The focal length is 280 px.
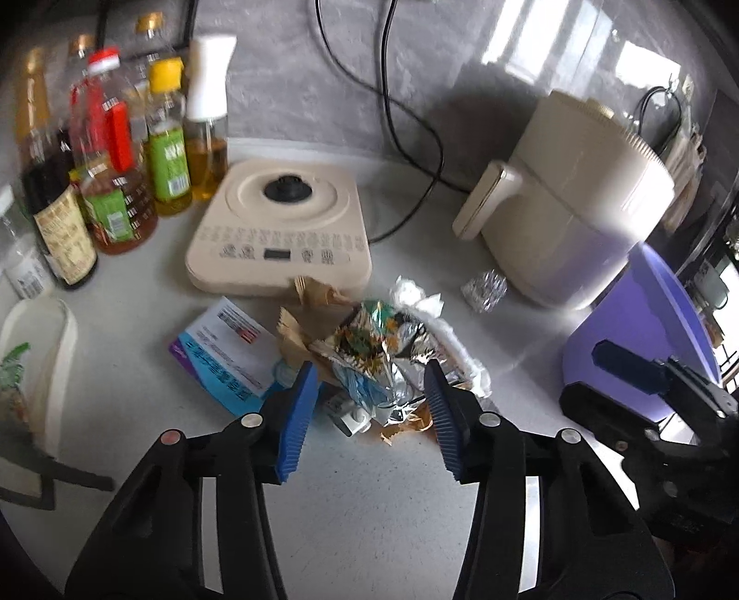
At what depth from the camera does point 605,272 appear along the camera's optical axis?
267 millimetres

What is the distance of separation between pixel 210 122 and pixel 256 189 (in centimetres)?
10.3

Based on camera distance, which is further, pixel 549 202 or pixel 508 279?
pixel 508 279

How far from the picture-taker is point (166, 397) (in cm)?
15.9

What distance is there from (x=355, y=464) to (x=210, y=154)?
35.3cm

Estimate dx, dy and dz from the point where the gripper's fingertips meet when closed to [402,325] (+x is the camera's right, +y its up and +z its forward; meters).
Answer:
(0.022, 0.016, 0.050)

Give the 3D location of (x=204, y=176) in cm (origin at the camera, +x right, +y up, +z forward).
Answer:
(-20.2, 14.8, 28.5)

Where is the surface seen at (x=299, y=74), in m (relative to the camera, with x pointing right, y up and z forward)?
(-0.087, 0.280, 0.268)

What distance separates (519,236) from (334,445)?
30.6cm

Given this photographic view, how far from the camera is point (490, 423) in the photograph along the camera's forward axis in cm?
7.3

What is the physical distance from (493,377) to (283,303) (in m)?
0.205

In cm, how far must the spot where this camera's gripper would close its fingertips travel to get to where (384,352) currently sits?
2.4

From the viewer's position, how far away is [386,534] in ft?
0.462

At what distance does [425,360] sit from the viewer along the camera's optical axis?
0.169 metres

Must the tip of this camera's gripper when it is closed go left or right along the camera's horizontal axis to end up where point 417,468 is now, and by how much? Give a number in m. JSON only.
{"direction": "right", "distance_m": 0.036}

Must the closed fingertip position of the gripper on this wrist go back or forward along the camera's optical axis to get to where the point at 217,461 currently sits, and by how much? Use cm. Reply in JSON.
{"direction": "back", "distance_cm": 7.4}

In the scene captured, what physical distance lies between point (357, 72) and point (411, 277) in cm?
27.2

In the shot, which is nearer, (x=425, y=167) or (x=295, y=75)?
(x=295, y=75)

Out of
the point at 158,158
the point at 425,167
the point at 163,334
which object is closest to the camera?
the point at 163,334

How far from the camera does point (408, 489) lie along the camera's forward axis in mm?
166

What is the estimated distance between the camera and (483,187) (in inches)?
11.59

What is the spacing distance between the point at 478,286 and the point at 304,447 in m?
0.221

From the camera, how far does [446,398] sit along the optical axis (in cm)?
9.0

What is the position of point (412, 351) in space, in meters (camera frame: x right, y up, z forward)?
(0.027, -0.034, 0.173)

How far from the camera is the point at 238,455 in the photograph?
6.0cm

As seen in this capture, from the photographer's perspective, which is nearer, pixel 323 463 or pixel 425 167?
pixel 323 463

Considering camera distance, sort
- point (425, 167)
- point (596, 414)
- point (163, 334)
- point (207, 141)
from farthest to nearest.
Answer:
point (425, 167) > point (207, 141) > point (163, 334) > point (596, 414)
